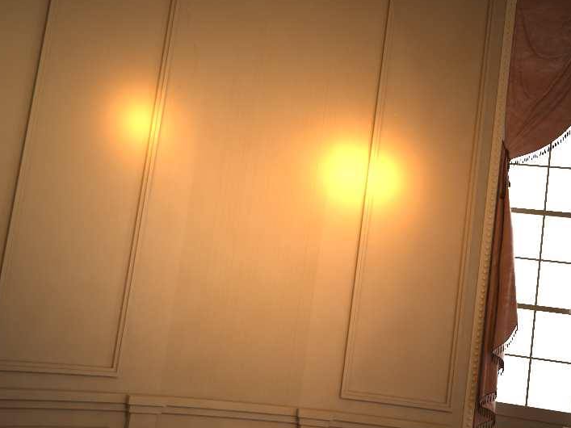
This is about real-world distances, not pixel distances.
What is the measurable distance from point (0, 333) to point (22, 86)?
119 cm

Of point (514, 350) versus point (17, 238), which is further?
point (514, 350)

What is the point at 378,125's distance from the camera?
14.7ft

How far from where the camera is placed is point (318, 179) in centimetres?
436

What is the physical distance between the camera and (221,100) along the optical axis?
416cm

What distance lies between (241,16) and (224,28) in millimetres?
142

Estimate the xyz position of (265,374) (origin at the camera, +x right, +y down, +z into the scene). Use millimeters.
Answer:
(-117, 933, 4141)

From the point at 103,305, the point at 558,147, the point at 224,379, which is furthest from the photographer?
the point at 558,147

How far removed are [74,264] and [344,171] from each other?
5.62 ft

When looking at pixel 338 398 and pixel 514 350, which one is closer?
pixel 338 398

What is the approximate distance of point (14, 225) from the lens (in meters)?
3.41

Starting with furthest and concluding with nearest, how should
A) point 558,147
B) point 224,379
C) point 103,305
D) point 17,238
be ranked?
point 558,147 → point 224,379 → point 103,305 → point 17,238

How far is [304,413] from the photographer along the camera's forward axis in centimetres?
411

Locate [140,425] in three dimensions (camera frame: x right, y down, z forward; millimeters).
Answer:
(-764, 1120, 3753)

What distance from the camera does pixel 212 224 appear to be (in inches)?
161

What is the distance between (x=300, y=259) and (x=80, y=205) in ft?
4.38

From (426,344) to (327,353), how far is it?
62 cm

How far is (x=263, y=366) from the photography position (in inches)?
163

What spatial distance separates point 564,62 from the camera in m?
4.56

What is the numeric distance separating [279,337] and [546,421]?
70.1 inches

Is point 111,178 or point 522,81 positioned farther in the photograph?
point 522,81

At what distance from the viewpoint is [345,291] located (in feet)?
14.2

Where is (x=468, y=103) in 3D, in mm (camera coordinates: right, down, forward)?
(1169, -702, 4591)
